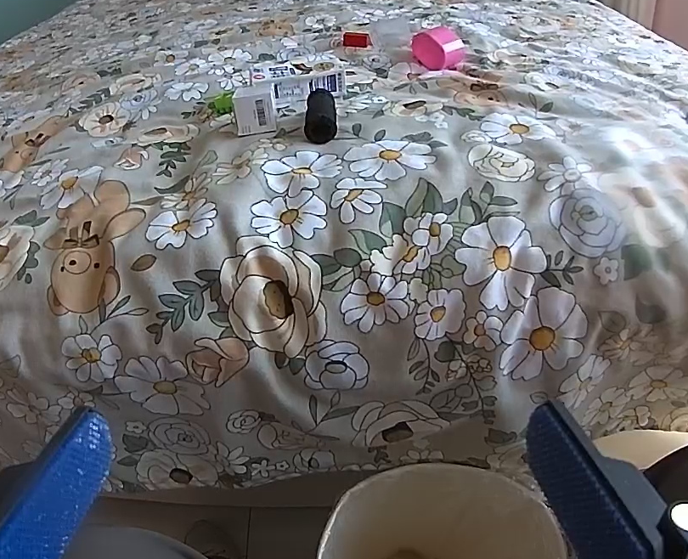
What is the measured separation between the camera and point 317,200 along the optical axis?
1.414 feet

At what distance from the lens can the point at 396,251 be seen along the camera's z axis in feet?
1.32

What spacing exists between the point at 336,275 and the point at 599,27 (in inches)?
36.40

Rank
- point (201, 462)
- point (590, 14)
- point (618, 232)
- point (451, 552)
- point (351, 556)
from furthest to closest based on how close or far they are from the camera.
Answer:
point (590, 14)
point (451, 552)
point (351, 556)
point (201, 462)
point (618, 232)

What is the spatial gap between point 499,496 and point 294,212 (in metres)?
0.36

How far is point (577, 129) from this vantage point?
51.6cm

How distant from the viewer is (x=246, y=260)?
1.295 feet

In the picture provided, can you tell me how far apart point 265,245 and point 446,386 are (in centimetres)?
18.3

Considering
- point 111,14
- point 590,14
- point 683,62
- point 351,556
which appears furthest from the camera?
point 111,14

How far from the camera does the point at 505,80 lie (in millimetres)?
641

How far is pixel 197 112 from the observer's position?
0.62 m

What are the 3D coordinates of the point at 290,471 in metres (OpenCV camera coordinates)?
(-0.055, 0.203, 0.520)

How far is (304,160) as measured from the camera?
0.48m

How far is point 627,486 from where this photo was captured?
80 millimetres

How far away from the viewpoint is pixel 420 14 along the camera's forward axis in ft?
3.17

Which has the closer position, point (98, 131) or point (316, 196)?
point (316, 196)

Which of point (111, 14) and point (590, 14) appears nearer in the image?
point (590, 14)

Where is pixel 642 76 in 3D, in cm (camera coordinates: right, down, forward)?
(48.4, -32.1, 69.1)

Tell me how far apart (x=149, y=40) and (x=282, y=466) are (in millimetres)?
939

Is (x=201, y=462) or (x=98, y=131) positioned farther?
(x=98, y=131)

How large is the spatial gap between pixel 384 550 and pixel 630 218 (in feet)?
1.69

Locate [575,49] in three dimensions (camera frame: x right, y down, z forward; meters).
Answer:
(0.408, -0.396, 0.780)

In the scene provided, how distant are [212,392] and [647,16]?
2235mm
